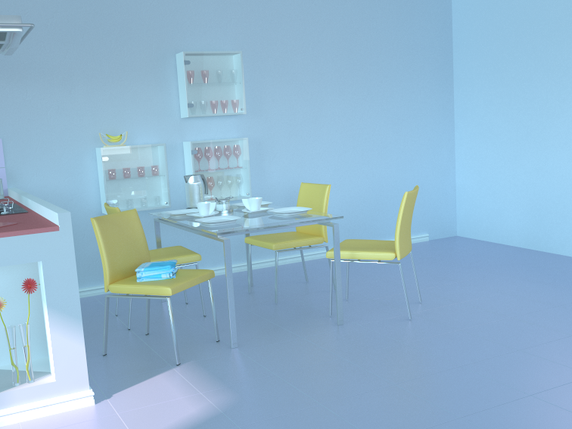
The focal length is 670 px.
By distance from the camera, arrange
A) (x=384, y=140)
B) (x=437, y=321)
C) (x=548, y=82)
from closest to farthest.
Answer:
(x=437, y=321)
(x=548, y=82)
(x=384, y=140)

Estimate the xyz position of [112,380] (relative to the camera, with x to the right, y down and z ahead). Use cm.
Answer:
(-78, 75, 298)

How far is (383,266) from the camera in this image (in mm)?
5046

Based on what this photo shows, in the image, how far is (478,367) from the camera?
114 inches

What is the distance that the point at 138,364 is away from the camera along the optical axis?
318 cm

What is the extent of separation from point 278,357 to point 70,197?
6.99 feet

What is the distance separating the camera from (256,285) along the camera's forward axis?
4.67 metres

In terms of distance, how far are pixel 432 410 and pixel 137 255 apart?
1.73m

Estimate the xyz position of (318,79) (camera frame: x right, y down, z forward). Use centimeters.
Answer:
(26, -107, 536)

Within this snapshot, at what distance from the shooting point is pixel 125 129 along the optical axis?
15.3 ft

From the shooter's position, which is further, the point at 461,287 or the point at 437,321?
the point at 461,287

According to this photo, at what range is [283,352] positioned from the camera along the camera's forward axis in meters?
3.23

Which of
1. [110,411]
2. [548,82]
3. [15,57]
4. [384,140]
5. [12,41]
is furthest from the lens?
[384,140]

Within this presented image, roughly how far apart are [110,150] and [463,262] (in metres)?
2.68

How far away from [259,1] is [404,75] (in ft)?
4.75

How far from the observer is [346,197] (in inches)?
220

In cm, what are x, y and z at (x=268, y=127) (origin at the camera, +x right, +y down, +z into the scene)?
(-14, -67, 519)

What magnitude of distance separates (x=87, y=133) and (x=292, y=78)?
1.65 meters

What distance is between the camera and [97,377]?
3031mm

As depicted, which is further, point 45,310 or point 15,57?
point 15,57

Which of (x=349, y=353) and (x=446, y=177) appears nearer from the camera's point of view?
(x=349, y=353)

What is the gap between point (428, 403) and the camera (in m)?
2.56

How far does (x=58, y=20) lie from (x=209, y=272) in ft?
7.12
